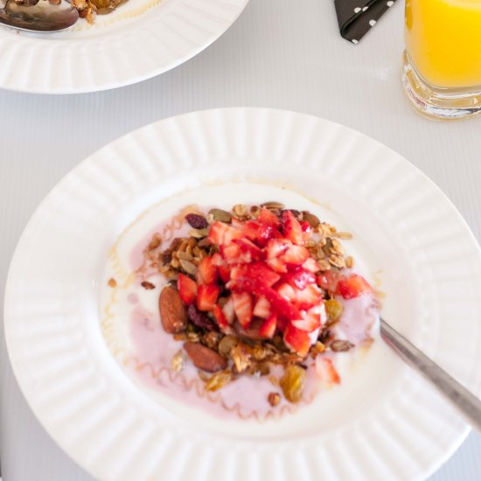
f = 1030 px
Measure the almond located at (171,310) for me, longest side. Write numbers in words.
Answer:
one inch
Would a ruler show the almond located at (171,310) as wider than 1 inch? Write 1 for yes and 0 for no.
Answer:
0
